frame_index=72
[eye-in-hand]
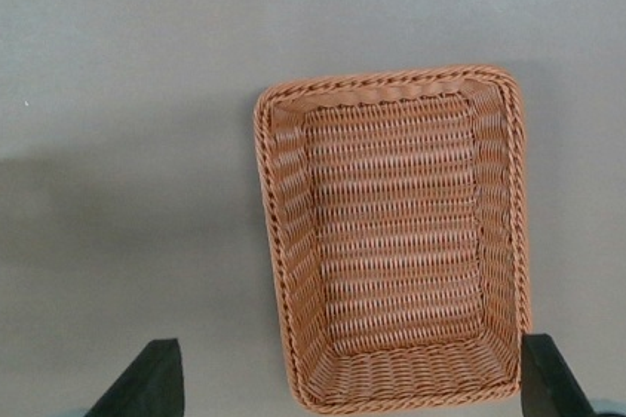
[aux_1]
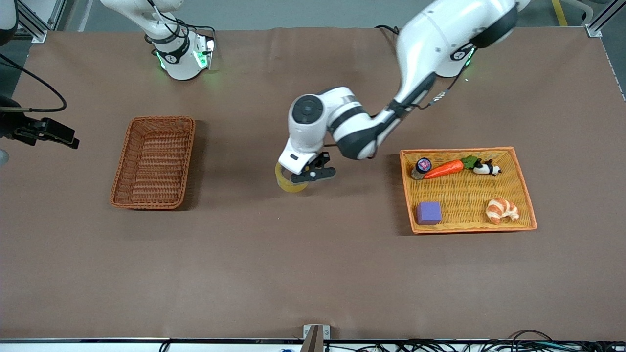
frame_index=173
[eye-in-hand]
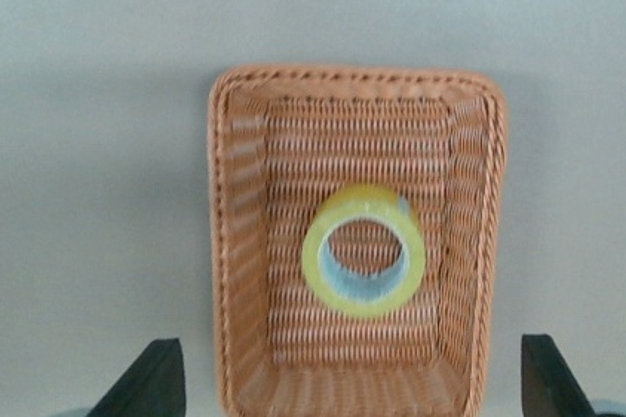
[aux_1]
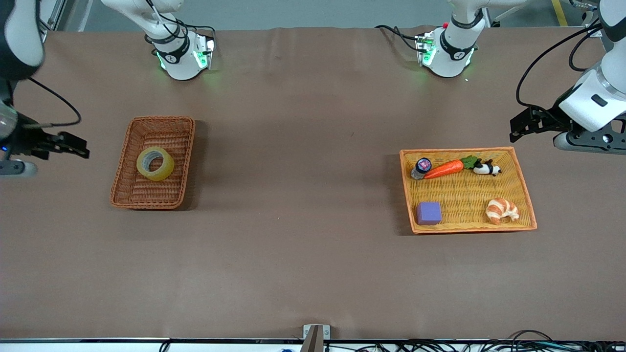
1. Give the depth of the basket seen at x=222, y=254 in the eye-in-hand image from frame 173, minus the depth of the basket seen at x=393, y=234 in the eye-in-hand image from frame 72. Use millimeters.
-104 millimeters
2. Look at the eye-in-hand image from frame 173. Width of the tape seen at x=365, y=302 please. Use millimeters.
108 millimeters
